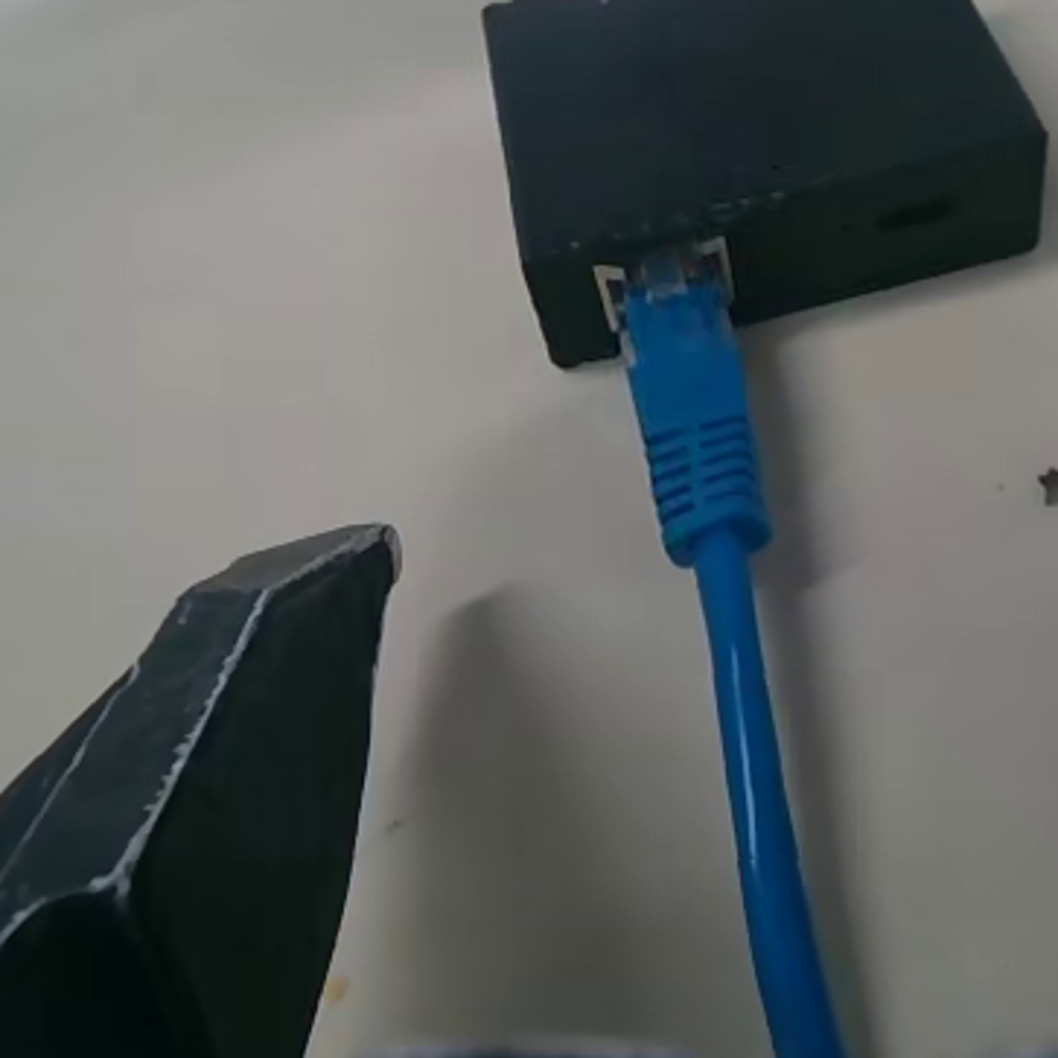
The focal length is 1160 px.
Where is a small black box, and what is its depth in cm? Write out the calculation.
Pixel: (802, 97)
Edges: (510, 190), (1007, 66)
Size in pixels = sqrt((1007 - 510)^2 + (190 - 66)^2) = 512 px
Physical size ≈ 5.5 cm
Distance from the camera = focal length * physical size / size in pixels = 1160 * 5.5 / 512 = 12.5 cm
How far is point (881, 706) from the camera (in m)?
0.102
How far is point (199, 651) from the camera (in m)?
0.069
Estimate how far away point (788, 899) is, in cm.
8.8
